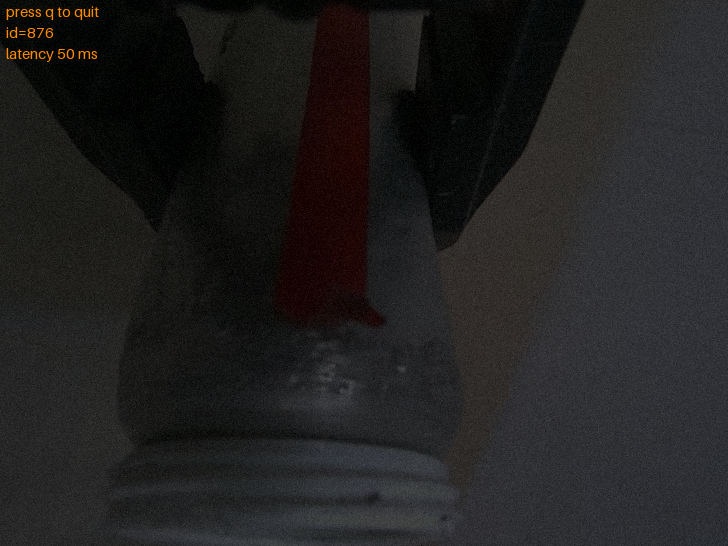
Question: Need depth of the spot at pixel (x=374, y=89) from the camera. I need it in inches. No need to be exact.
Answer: 3in.

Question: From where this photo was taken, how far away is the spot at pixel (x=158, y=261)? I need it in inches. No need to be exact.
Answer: 2in.

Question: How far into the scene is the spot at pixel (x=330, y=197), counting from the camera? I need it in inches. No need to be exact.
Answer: 2in.

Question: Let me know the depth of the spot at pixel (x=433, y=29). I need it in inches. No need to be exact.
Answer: 3in.

